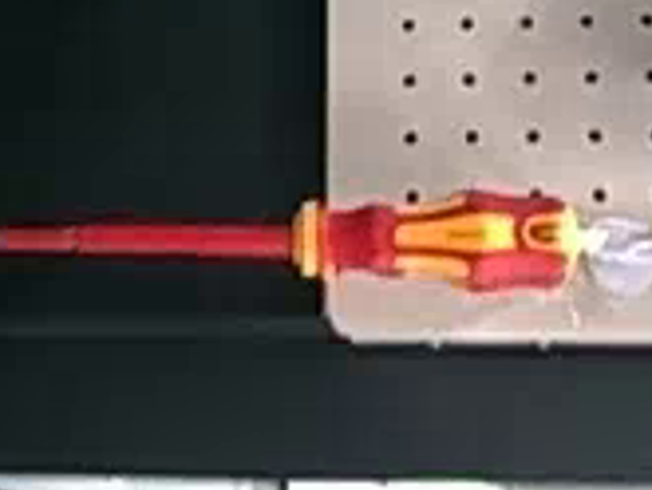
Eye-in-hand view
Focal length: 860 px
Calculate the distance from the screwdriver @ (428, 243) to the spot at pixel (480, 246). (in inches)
~0.7 in
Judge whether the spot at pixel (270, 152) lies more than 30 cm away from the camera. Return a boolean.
True
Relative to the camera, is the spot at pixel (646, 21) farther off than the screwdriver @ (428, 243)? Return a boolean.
True
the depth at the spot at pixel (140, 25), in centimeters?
~48.1 cm
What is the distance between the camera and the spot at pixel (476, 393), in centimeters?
~42.3 cm
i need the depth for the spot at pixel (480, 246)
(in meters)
~0.298 m
